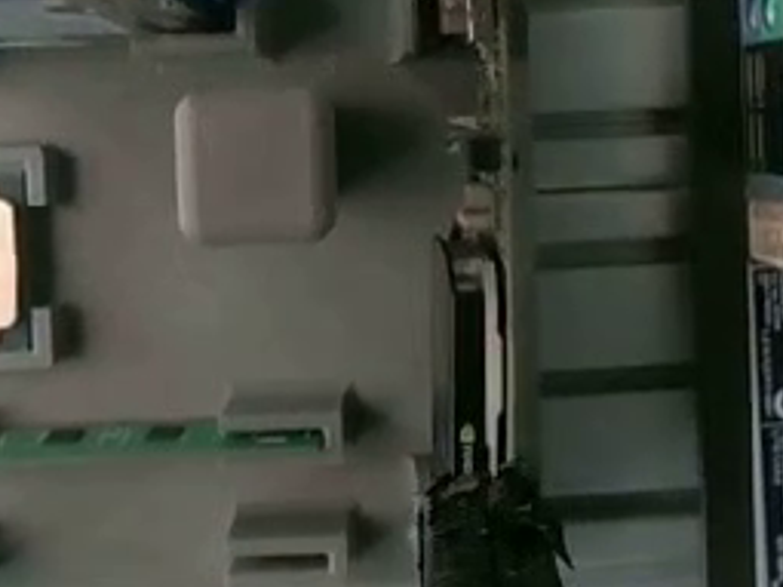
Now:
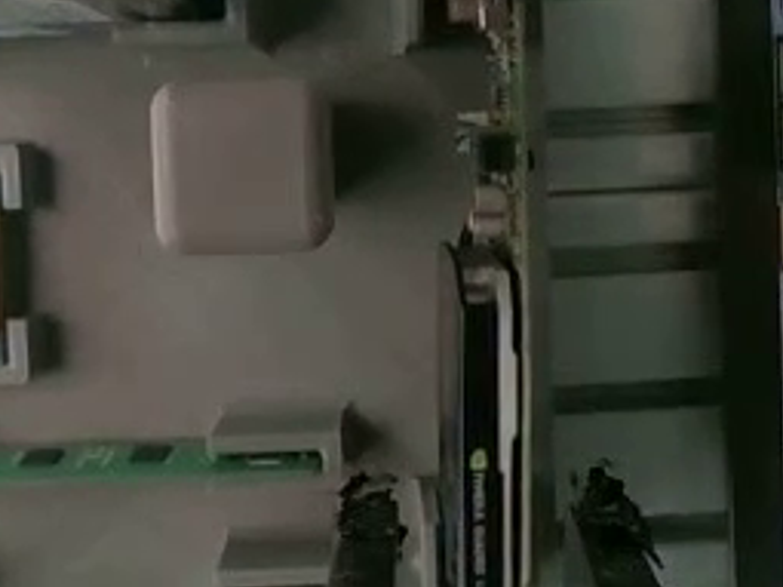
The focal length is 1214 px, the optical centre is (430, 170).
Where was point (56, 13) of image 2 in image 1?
[79, 27]
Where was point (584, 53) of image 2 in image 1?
[568, 61]
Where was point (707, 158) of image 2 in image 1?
[681, 158]
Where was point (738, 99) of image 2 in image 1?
[709, 104]
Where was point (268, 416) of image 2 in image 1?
[274, 398]
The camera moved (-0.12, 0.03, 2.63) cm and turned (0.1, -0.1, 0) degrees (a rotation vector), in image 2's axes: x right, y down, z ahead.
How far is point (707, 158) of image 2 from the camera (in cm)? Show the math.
Match in image 1: (681, 158)
Lens distortion: small
Corrected for the turn = (681, 158) rotated by (-0.1, 0.1, 0) degrees = (683, 160)
Shift in x = 683 − 707 = -24 px
Pixels from centre = 683 − 430 = 253 px
Depth = (focal length × move right − pixels from centre × move ahead) / shift = (1214 × (-0.12) − 253 × 2.63) / (-24) = (-145.68 − 665.39) / (-24) = -811.07 / (-24) = 33.8 cm
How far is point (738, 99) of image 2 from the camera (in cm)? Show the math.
Match in image 1: (709, 104)
Lens distortion: small
Corrected for the turn = (709, 104) rotated by (-0.1, 0.1, 0) degrees = (711, 106)
Shift in x = 711 − 738 = -27 px
Pixels from centre = 711 − 430 = 281 px
Depth = (focal length × move right − pixels from centre × move ahead) / shift = (1214 × (-0.12) − 281 × 2.63) / (-27) = (-145.68 − 739.03) / (-27) = -884.71 / (-27) = 32.8 cm
